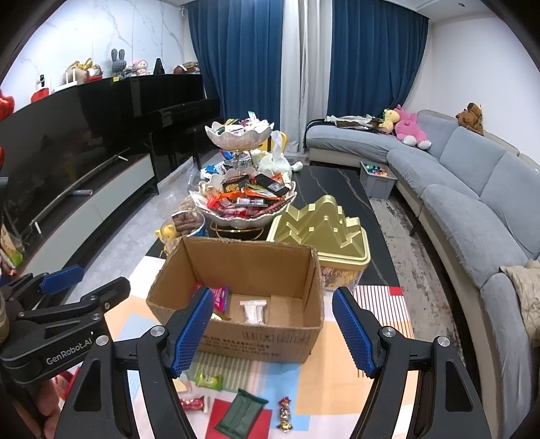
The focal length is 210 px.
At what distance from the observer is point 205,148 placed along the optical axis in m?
2.040

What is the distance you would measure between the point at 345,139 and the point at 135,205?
6.258ft

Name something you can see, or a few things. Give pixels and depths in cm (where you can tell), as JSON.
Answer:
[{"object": "white packet", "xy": [253, 311], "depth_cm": 36.9}, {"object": "gold tin", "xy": [321, 232], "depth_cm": 37.1}, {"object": "grey sofa", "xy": [473, 202]}, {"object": "open cardboard box", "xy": [256, 341], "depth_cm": 24.7}, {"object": "small green packet", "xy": [209, 381], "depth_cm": 26.9}, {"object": "dark green bar", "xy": [241, 417]}]

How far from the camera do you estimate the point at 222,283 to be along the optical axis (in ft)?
1.326

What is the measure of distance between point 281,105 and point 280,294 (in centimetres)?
237.7

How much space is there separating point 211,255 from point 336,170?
83.1cm

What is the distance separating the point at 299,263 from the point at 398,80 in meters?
2.751

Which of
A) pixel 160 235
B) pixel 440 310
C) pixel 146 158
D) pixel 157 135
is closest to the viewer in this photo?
pixel 160 235

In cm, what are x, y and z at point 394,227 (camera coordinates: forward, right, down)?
(127.6, 84.2, -3.4)

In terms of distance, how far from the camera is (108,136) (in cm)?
116.0

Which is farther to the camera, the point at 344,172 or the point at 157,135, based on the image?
the point at 157,135

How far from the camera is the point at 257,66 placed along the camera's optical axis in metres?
1.815

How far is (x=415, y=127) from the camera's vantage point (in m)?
1.622

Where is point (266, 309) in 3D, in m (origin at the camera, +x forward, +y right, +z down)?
(0.393, -0.014, 0.151)

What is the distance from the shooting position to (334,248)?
37.5cm

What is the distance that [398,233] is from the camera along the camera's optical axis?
1229mm

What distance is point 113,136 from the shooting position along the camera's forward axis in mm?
1211

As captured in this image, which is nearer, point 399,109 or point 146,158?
point 146,158
